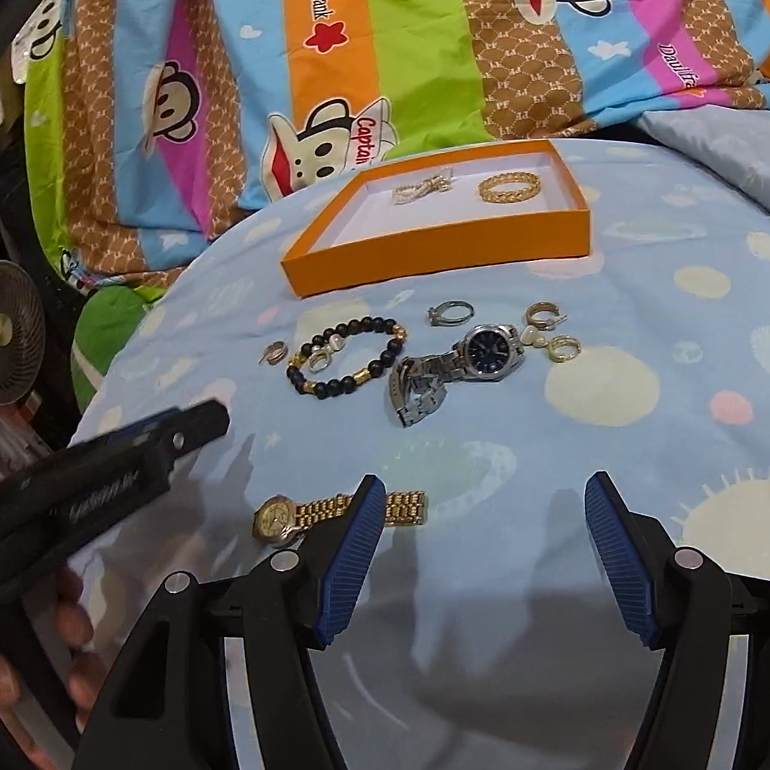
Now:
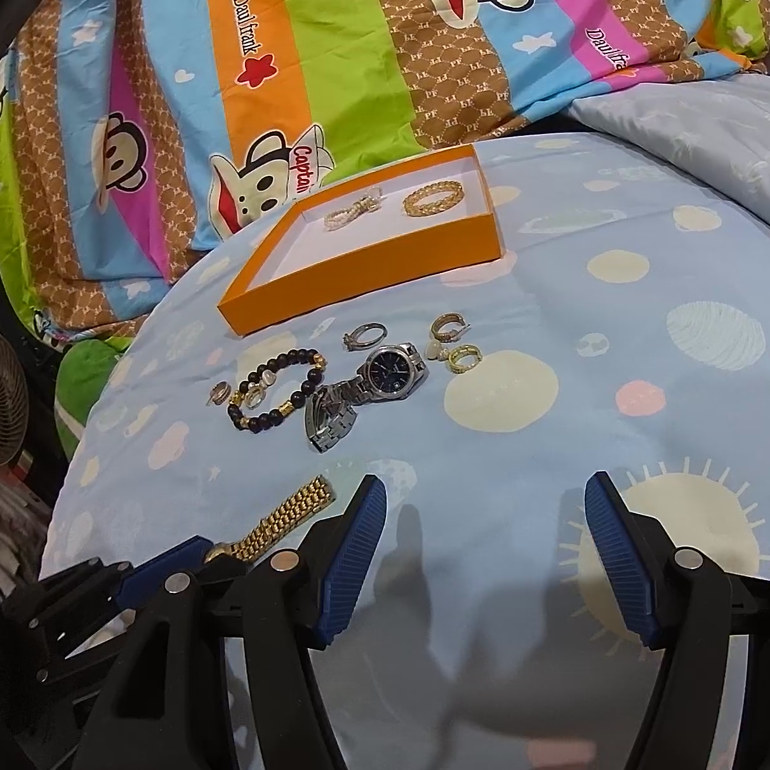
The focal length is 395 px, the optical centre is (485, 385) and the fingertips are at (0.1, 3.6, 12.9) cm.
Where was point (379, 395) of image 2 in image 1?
[473, 374]
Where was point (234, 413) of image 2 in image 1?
[295, 376]
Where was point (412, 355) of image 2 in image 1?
[513, 337]
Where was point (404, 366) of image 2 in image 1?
[504, 348]
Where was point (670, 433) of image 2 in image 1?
[758, 443]
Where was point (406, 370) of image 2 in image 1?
[505, 352]
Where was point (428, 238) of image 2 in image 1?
[514, 226]
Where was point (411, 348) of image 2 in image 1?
[513, 330]
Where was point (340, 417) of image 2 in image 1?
[433, 392]
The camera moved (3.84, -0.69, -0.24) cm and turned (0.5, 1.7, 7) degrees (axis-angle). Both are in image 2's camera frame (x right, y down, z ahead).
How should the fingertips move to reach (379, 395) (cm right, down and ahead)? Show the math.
Same point in image 1: (473, 374)
Lens distortion: small
With the camera's turn undone = (473, 374) rotated by (-0.5, -1.7, -7) degrees = (460, 380)
Parallax in x = 460 - 379 = 81 px
Pixels from centre = 460 - 485 = -25 px
Depth = (focal length * move right - pixels from centre * move ahead) / parallax = (395 * 3.84 - (-25) * (-0.24)) / 81 = (1516.8 - 6) / 81 = 1510.8 / 81 = 18.7 cm
Right of the camera = (x - centre x) * depth / focal length = (379 - 485) * 18.7 / 395 = -5.0 cm
Down from the camera = (y - centre y) * depth / focal length = (395 - 385) * 18.7 / 395 = 0.5 cm
Offset = (right, down, depth) - fingertips = (-5.0, 0.5, 18.7) - (0.1, 3.6, 12.9) = (-5.1, -3.1, 5.8) cm
If I closed now, would that point be between the fingertips? no
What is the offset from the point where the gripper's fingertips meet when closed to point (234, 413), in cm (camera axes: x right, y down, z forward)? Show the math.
Same point in image 1: (295, 376)
Lens distortion: too large to triangulate
Estimated depth: about 19.7 cm
Right of the camera: about -14.7 cm
Down from the camera: about 1.7 cm
Offset = (right, down, depth) - fingertips = (-14.7, 1.7, 19.7) - (0.1, 3.6, 12.9) = (-14.8, -1.9, 6.8) cm
If I closed now, would that point be between the fingertips? no
